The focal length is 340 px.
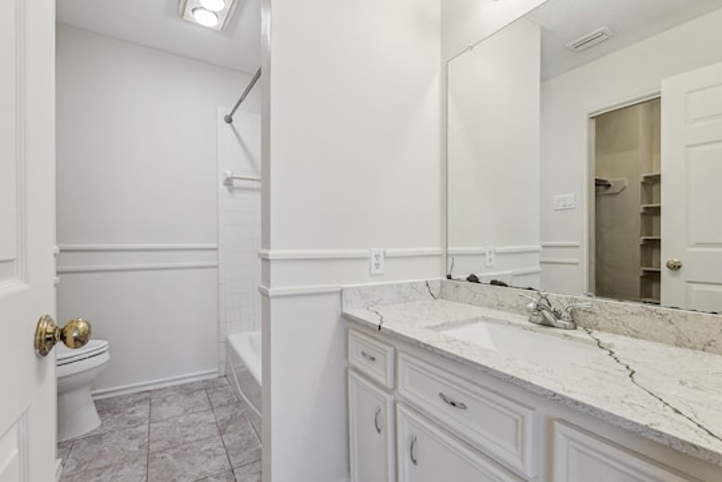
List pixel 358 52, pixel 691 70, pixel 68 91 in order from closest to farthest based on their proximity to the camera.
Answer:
pixel 691 70 < pixel 358 52 < pixel 68 91

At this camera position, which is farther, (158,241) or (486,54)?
(158,241)

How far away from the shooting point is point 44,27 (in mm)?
582

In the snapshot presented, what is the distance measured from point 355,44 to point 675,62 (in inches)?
45.6

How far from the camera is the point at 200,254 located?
2.74 m

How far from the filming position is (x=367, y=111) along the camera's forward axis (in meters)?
1.54

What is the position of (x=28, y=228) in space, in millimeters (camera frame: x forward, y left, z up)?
(528, 515, 19)

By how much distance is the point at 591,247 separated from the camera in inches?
49.3

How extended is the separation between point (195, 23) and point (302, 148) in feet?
5.38

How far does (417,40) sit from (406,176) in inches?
27.9

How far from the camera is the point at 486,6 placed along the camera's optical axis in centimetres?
154

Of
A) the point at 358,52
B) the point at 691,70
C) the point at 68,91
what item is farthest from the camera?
the point at 68,91

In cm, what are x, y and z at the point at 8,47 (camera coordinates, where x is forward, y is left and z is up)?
(47, 49, 27)

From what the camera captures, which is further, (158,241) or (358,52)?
(158,241)

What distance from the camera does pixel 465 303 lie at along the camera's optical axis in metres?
1.65

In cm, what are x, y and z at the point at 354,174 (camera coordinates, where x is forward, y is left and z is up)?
(152, 3, 30)

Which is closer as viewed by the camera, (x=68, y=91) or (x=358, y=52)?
(x=358, y=52)

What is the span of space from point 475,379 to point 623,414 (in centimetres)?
34

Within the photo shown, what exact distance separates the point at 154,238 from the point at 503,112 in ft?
8.31

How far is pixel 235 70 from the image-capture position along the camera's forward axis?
9.33 ft

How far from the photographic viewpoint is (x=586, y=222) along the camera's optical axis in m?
1.27

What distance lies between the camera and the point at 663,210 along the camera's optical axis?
3.41 feet

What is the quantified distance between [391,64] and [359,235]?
85 centimetres
